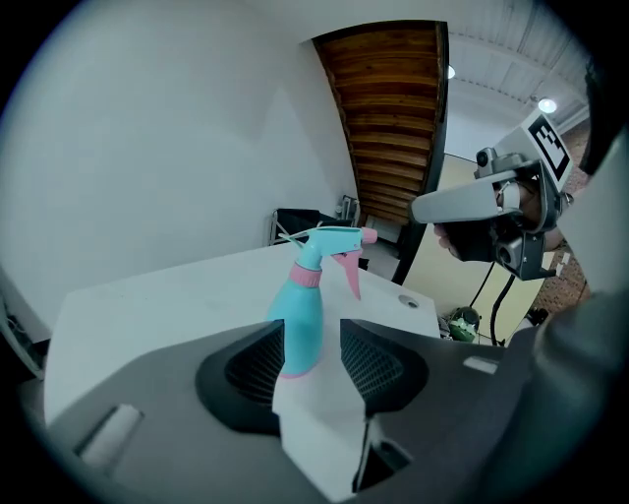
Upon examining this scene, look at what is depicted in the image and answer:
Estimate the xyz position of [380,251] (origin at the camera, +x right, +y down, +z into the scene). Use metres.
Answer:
(1.662, 0.080, 3.497)

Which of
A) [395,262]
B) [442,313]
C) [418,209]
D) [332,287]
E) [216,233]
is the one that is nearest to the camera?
[418,209]

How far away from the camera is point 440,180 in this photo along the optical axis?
1193mm

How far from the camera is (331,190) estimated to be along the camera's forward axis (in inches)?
82.76

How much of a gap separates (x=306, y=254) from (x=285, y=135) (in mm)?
1442

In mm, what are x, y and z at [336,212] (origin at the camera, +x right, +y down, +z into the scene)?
(384, -611, 2448)

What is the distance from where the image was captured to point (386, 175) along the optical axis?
89.29 inches

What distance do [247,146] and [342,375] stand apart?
1309 mm

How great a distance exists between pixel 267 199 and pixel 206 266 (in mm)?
1044

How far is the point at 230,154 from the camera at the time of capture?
0.846 metres

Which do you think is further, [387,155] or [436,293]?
[387,155]

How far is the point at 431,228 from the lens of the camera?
134.3cm

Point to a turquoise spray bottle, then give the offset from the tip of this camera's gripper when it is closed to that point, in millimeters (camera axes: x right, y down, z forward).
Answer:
[300, 318], offset (-21, 14, 25)

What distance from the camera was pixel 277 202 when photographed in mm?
1377

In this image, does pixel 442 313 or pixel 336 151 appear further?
pixel 336 151

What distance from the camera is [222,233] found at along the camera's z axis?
3.392 feet

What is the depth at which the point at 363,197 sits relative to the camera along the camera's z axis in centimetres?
309.8

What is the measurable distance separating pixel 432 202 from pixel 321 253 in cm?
11.2
